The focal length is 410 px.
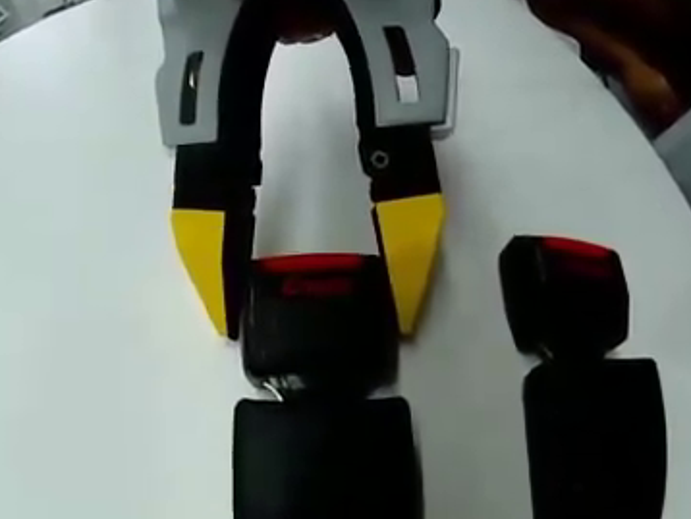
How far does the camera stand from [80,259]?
0.171 m

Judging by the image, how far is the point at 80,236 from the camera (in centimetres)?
17.9

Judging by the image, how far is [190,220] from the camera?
130mm

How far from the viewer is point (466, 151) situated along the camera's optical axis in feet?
0.709

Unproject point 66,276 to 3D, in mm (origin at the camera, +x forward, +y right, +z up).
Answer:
(165, -134, -2)

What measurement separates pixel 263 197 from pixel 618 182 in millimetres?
214

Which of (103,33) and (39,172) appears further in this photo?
(103,33)

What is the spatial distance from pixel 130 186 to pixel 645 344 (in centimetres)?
27.2

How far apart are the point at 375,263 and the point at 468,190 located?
0.089 meters

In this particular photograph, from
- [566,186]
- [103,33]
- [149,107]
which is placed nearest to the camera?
[566,186]

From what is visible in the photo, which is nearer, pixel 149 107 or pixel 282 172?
pixel 282 172

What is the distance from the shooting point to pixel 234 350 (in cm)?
14.6

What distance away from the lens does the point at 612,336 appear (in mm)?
131

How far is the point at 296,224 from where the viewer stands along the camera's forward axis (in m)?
0.181

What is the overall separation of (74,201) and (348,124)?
160 mm

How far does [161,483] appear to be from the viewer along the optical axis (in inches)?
4.54

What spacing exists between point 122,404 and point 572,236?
21.8cm

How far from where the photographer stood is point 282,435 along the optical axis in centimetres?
9.6

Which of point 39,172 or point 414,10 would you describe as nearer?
point 414,10

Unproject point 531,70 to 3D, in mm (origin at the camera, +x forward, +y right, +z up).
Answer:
(292, 153, 165)

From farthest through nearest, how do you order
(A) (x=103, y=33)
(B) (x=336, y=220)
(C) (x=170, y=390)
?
(A) (x=103, y=33) → (B) (x=336, y=220) → (C) (x=170, y=390)

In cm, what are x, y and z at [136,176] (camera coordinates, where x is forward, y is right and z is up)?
(20.3, -11.3, 5.1)

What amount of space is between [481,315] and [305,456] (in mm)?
96
